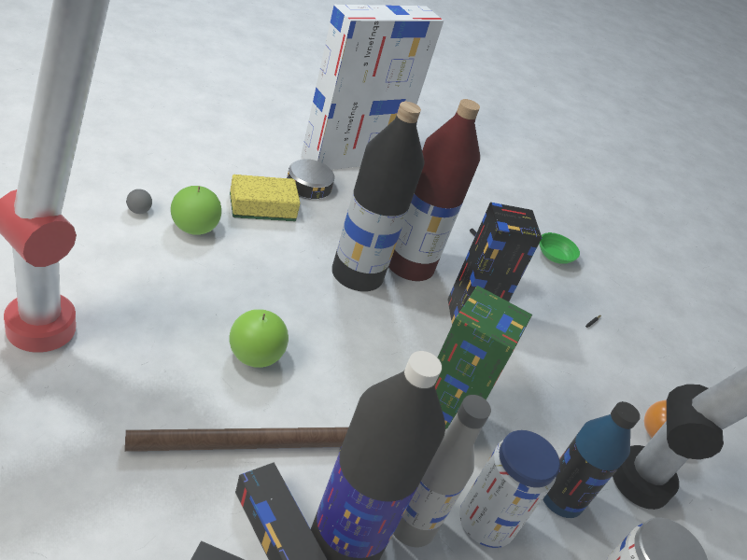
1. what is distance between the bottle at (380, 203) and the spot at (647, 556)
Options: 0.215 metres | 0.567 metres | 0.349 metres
0.567 metres
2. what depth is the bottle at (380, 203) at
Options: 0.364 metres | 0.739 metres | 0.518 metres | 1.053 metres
1.053 metres
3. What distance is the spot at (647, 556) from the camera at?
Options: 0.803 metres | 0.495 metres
0.803 metres
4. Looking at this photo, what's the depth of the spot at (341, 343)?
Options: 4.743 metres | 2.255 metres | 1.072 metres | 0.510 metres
1.072 metres
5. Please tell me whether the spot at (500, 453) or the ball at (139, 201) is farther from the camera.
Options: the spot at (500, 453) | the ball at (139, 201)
the ball at (139, 201)
